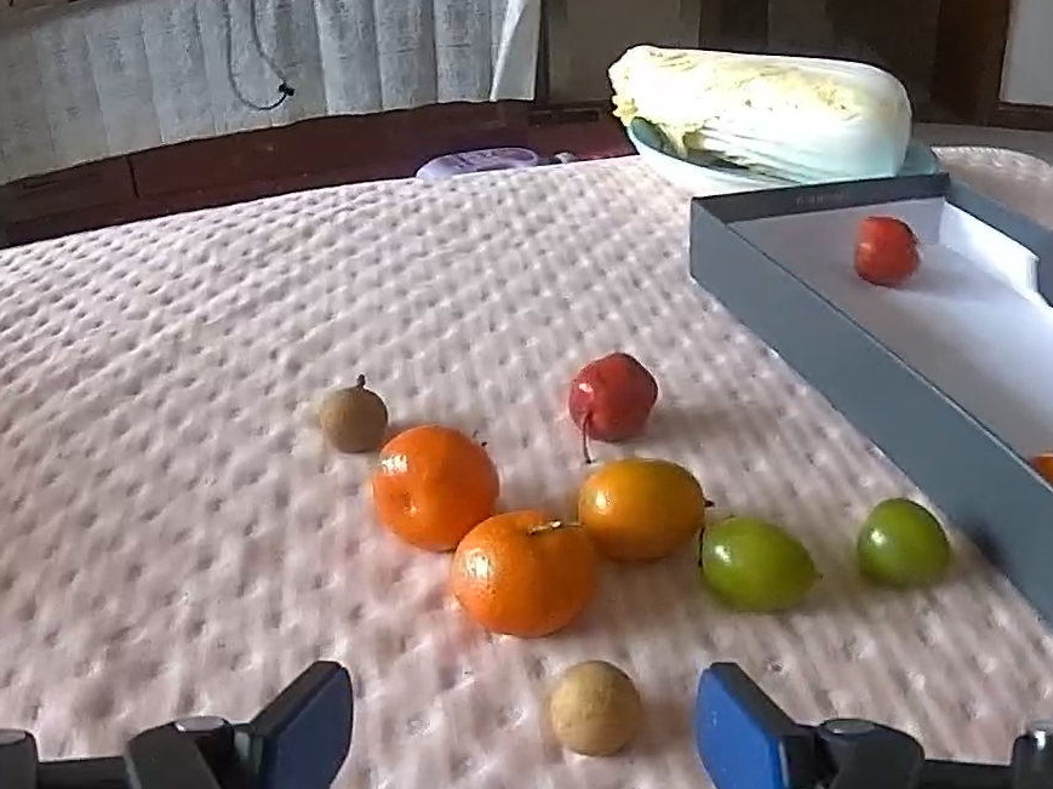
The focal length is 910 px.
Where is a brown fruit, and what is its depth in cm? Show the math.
Pixel: (591, 707)
Opposite edges: (544, 717), (641, 702)
Size in pixels = √((641 - 544)² + (717 - 702)²) = 98 px
Real size ≈ 2.5 cm
Depth = focal length × real size / size in pixels = 910 × 2.5 / 98 = 23.2 cm
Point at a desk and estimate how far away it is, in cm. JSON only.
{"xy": [45, 499], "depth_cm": 32.0}
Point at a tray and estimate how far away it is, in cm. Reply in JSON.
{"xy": [927, 400], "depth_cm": 28.8}
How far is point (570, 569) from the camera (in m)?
0.253
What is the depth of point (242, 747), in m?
0.105
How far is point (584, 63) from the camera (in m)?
2.099
